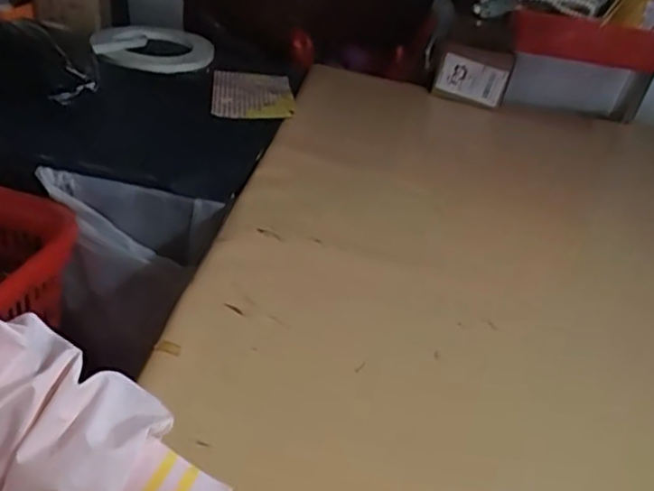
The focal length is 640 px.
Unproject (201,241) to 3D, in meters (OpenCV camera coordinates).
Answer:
(-0.185, -0.006, 0.939)

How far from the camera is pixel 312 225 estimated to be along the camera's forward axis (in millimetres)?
839

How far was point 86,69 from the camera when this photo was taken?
1.095 meters

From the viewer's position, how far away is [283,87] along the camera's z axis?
4.251ft

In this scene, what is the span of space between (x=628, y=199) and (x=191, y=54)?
96.4 centimetres

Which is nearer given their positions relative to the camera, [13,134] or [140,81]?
[13,134]

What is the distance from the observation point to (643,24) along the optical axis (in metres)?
1.080

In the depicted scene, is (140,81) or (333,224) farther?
(140,81)

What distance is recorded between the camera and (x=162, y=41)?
1.394m

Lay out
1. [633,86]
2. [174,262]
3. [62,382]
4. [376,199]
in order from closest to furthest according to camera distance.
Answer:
[62,382] → [174,262] → [376,199] → [633,86]

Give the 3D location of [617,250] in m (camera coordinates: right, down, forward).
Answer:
(0.551, 0.009, 1.205)

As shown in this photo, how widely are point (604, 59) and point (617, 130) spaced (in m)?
0.234

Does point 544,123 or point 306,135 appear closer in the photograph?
point 306,135

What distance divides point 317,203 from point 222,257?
17.5cm

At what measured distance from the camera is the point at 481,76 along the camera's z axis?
1324 millimetres

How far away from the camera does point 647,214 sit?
4.177ft

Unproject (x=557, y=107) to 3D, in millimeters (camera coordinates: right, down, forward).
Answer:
(516, -308, 1421)

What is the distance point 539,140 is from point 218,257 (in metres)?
0.845

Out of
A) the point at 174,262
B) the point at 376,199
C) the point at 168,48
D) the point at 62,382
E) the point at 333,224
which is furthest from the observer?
the point at 168,48

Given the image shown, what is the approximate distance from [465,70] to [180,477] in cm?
115.5

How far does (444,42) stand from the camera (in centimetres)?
135.2

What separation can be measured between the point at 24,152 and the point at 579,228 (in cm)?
100.7

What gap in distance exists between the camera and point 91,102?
3.594ft
